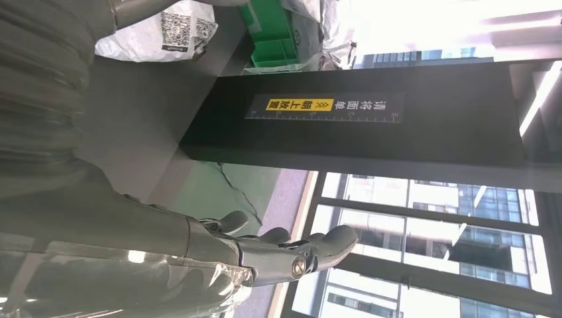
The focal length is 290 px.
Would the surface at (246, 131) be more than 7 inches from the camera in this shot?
Yes
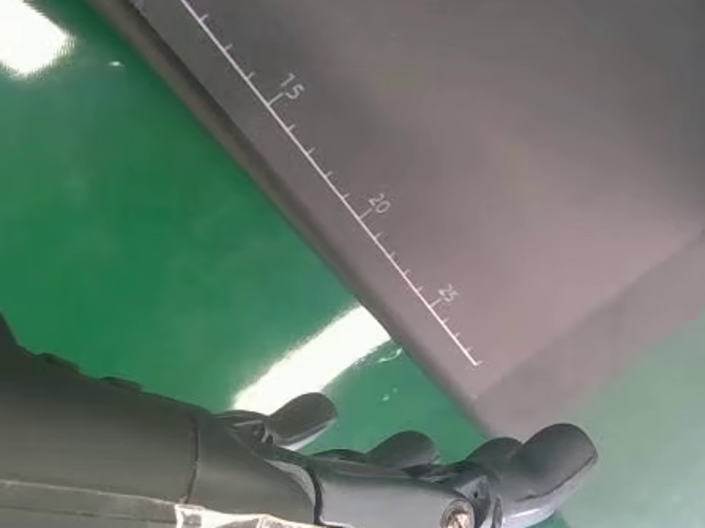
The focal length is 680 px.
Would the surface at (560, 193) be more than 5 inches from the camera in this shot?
Yes
